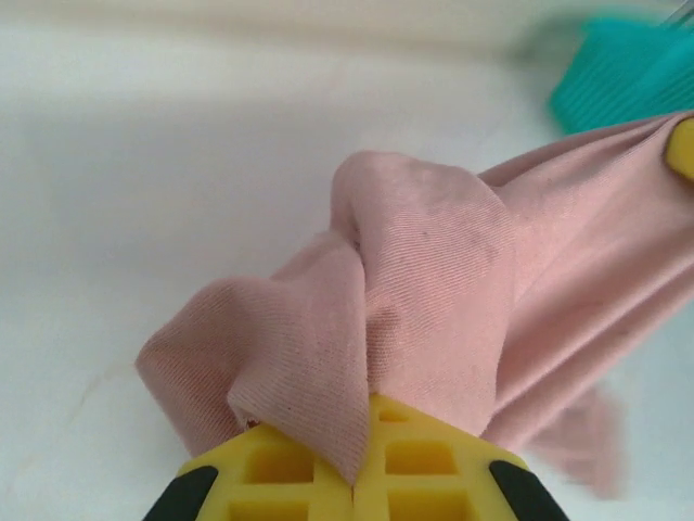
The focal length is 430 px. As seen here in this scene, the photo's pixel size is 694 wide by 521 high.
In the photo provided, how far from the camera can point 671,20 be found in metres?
0.581

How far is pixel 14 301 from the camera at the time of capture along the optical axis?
251mm

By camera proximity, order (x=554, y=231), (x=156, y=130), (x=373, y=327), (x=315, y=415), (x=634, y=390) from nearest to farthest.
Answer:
1. (x=315, y=415)
2. (x=373, y=327)
3. (x=554, y=231)
4. (x=156, y=130)
5. (x=634, y=390)

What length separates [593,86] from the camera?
18.95 inches

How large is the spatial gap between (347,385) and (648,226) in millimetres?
147

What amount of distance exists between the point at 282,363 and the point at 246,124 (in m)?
0.328

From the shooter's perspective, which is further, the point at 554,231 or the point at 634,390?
the point at 634,390

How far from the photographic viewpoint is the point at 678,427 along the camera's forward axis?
0.408 meters

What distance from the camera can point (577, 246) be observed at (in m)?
0.152

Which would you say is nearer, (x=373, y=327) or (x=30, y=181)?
(x=373, y=327)

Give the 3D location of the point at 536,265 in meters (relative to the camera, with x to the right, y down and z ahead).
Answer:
(0.061, 0.002, 0.137)

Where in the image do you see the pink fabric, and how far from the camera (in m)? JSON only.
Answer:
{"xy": [433, 282], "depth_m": 0.101}

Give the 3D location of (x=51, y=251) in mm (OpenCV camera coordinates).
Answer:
(-189, -5, 270)

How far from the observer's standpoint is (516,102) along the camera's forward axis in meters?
0.531

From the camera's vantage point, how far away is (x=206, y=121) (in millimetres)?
352

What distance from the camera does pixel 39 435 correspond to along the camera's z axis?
0.231 metres

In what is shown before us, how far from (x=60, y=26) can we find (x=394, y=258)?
0.387 meters

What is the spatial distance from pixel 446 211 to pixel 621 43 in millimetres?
574
